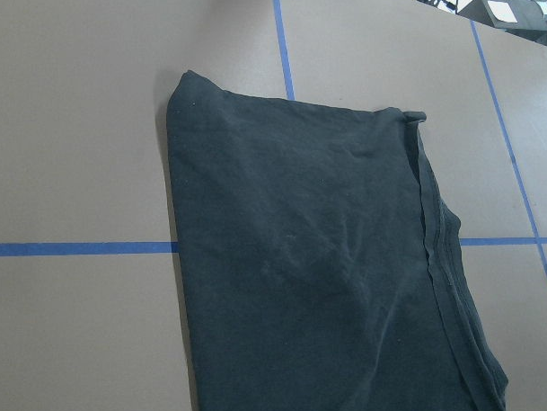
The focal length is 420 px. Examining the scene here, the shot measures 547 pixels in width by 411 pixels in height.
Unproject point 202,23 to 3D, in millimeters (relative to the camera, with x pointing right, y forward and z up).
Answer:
(-79, 466, 202)

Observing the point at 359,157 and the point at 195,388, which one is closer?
the point at 195,388

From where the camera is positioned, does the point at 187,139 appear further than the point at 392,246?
No

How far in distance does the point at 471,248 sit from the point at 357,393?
0.264 metres

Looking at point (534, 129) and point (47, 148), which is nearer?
point (47, 148)

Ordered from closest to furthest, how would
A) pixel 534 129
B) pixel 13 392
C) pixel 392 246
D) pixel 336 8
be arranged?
pixel 13 392 < pixel 392 246 < pixel 336 8 < pixel 534 129

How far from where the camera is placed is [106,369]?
314mm

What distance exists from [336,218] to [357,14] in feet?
1.087

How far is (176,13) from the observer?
454 millimetres

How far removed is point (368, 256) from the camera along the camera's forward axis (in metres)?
0.449

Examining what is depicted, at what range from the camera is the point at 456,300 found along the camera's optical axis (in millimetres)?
486

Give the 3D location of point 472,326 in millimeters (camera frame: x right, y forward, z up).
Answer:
(231, 485, -141)

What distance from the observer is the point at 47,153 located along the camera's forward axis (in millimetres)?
345

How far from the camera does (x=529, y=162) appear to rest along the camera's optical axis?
684 millimetres

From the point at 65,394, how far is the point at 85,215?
13.6cm

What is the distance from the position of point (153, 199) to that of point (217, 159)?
70 millimetres

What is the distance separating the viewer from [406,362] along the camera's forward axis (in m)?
0.436

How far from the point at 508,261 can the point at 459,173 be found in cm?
13.8

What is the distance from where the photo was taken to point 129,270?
34.5 centimetres

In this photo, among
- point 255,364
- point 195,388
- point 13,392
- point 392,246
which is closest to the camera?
point 13,392

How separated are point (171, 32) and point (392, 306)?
37.4cm

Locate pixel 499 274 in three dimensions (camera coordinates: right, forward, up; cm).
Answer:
(30.2, 56.0, -9.2)

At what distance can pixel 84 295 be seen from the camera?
32.4 centimetres
